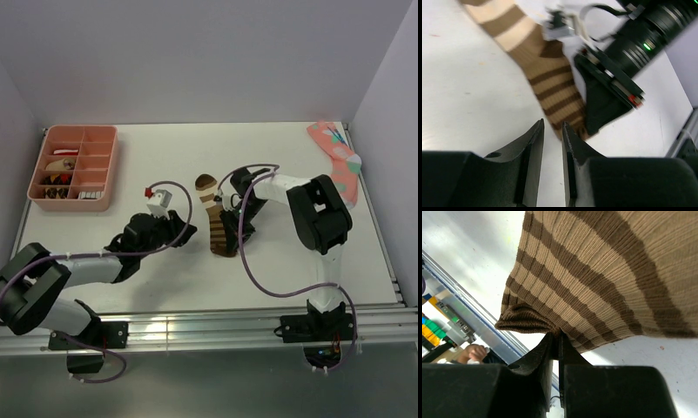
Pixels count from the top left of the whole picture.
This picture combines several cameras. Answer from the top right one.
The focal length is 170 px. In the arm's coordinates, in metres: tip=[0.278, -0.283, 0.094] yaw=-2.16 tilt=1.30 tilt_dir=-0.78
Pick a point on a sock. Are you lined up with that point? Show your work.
Sock: at (551, 82)
Spot straight below the gripper: (518, 137)
Error right in the picture ≈ 0.040 m
Error up in the picture ≈ 0.087 m
Picture right, in the arm's axes = (cos(yaw), sin(yaw)) = (cos(-2.16), sin(-2.16)) = (-0.556, -0.831)
Picture up, in the arm's axes = (-sin(yaw), cos(yaw)) = (0.831, -0.556)
Move = error right × picture right + error up × picture up = 0.040 × (-0.556, -0.831) + 0.087 × (0.831, -0.556) = (0.050, -0.082) m
Goal = tip + move = (0.278, -0.283) + (0.050, -0.082) = (0.328, -0.365) m
Length of the move = √(0.050² + (-0.082)²) = 0.096 m
Lined up (within 0.02 m)? 0.096 ≥ 0.02, so no
